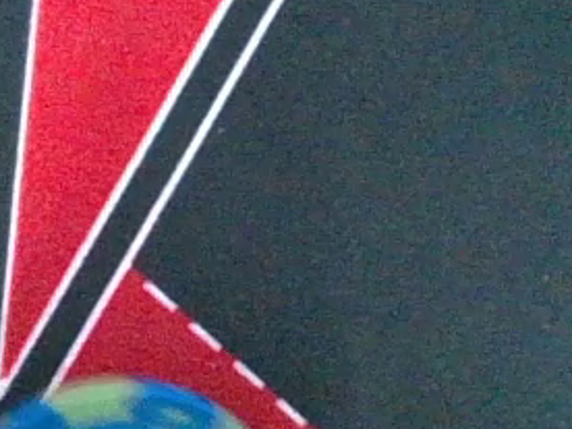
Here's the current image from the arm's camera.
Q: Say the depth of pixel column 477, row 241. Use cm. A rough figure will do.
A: approx. 11 cm
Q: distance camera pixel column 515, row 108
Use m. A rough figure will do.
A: approx. 0.10 m
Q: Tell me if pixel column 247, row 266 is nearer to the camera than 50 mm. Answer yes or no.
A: no
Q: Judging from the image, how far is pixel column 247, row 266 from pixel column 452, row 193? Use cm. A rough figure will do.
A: approx. 3 cm
